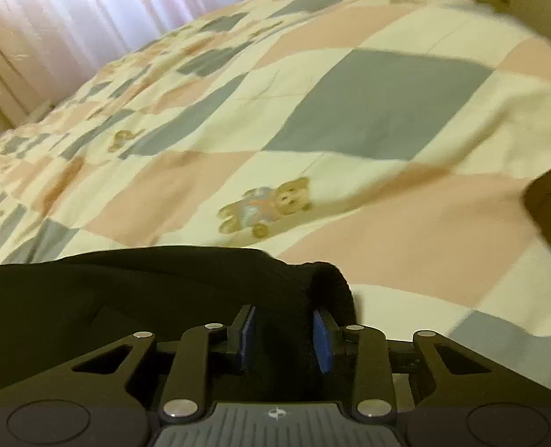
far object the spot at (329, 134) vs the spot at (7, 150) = the spot at (7, 150)
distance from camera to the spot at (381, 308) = 17.1 centimeters
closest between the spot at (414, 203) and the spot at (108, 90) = the spot at (414, 203)
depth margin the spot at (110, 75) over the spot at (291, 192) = 60.2 centimeters
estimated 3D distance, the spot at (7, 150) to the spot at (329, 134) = 125.5 centimeters
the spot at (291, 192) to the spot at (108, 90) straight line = 76.5 centimeters
